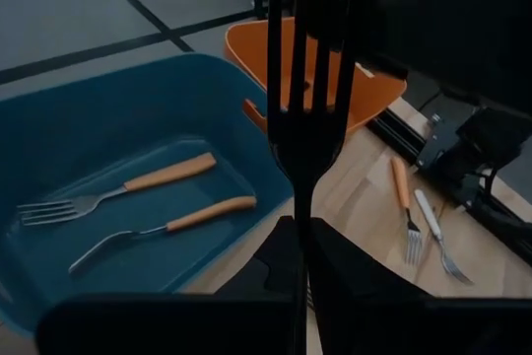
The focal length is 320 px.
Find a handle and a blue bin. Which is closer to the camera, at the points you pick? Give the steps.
Handle: at (195, 166), depth ≈ 38.7 cm
Blue bin: at (60, 142), depth ≈ 28.3 cm
Depths: 28.3 < 38.7
Answer: blue bin
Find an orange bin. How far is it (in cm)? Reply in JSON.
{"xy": [377, 88], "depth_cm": 52.9}
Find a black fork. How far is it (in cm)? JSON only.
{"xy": [305, 132], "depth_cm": 10.0}
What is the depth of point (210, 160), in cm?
39.9
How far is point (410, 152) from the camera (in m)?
0.577
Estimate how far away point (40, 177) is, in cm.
28.9
